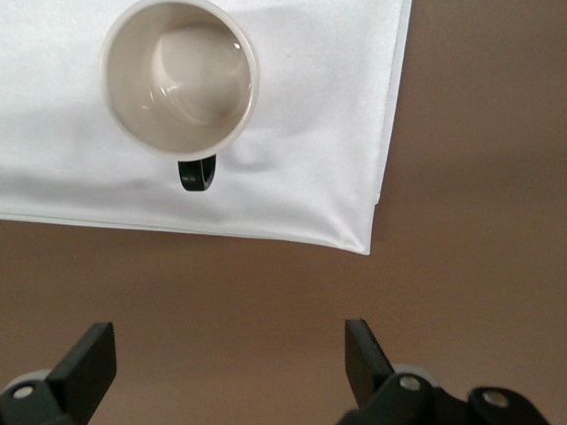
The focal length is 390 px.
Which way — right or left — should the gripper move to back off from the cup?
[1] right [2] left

1

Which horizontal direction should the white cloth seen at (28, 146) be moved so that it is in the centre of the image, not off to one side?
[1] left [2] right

2

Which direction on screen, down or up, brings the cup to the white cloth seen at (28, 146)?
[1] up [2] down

2

